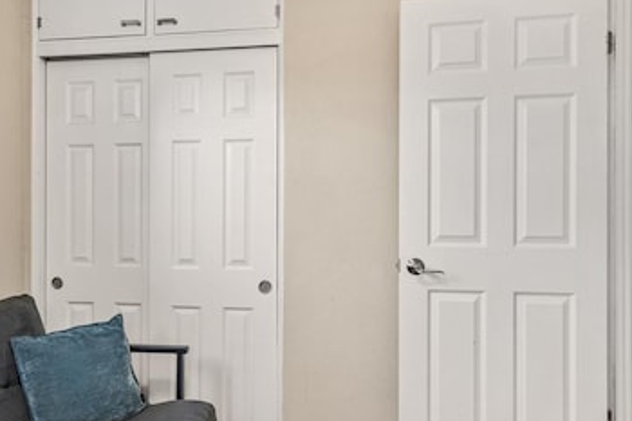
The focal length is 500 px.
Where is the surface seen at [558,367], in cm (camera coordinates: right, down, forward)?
(97, 65, 223)

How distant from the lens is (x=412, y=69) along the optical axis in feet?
7.52

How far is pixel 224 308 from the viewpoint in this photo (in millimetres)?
2374

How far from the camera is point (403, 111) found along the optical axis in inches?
90.4

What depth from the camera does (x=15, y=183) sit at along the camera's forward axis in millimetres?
2213

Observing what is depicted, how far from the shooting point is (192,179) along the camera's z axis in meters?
2.38

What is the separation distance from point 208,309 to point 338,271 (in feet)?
2.13

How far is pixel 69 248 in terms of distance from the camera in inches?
93.5

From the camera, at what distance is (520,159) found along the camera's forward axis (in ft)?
7.43

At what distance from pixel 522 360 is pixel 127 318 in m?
1.79

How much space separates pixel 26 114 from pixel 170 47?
797 mm

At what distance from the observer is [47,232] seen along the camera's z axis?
2363mm

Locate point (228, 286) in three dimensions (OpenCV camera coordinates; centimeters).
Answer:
(-43, 37, 238)

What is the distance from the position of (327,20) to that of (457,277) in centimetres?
130

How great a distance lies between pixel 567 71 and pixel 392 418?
1.65 meters

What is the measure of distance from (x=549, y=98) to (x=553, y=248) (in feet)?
2.01

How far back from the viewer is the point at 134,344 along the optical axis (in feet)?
7.09

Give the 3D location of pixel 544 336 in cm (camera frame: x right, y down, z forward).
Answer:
(91, 53, 223)
